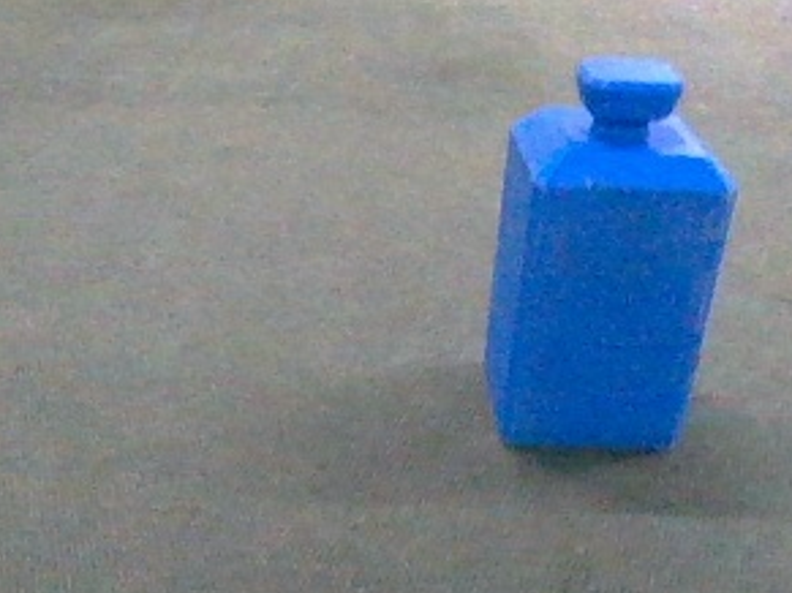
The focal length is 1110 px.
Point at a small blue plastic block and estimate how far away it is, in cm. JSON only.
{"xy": [613, 191], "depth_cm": 24.2}
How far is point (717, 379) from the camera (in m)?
0.316
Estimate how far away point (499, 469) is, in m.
0.272
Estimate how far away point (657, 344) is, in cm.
26.3
